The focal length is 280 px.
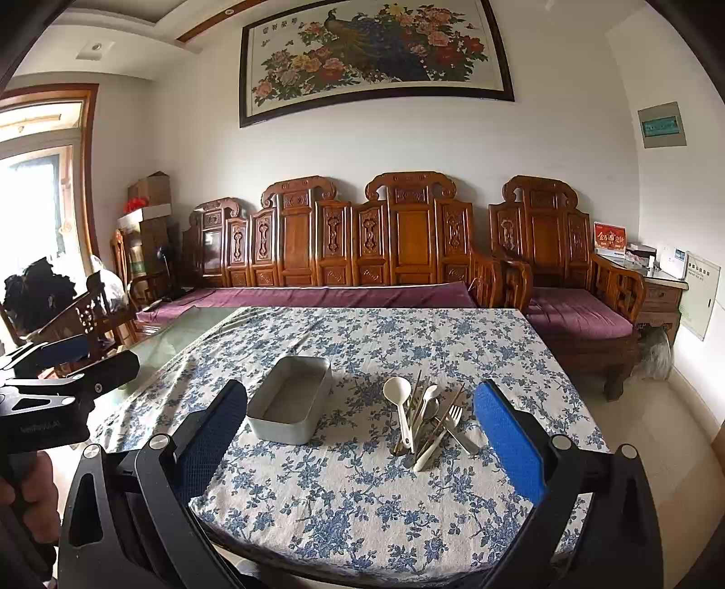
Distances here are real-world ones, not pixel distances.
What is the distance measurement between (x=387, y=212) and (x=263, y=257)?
83.9 cm

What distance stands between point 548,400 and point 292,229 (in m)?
1.604

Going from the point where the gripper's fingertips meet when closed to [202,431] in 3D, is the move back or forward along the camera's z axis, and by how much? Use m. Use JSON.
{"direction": "back", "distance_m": 0.052}

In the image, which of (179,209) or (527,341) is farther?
(179,209)

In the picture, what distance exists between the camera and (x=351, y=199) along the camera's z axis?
1600 mm

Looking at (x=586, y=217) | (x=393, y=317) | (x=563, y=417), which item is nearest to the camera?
(x=563, y=417)

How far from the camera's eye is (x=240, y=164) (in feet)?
5.396

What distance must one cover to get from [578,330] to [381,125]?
1.486 meters

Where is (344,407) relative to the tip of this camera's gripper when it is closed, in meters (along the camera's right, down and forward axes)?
(-0.034, 0.161, 0.388)

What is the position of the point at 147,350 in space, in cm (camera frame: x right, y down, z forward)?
(-74.7, 15.4, 75.9)

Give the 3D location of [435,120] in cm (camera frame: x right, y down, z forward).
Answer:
(43.4, -107.7, 132.2)

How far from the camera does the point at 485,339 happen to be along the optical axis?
0.709m

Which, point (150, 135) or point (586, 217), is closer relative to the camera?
point (586, 217)

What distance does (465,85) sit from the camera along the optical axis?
3.853 ft

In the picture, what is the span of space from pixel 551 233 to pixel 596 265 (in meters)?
0.351

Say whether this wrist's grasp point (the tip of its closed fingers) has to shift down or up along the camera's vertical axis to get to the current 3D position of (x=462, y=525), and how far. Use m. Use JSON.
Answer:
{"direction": "down", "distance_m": 0.249}

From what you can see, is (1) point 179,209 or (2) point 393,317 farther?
(1) point 179,209

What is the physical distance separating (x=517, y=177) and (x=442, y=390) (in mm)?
1397

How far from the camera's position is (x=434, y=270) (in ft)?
4.951

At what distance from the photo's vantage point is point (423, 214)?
1.478 meters

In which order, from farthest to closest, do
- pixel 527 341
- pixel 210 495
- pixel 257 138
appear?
pixel 257 138, pixel 527 341, pixel 210 495

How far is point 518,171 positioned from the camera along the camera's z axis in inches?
51.68

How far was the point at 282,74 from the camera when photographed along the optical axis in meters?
1.336

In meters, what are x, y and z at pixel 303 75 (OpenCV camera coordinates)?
(-0.371, -1.496, 1.323)

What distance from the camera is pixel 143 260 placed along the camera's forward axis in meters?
1.585

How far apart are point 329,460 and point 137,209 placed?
2.268 m

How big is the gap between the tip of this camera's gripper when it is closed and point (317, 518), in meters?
0.306
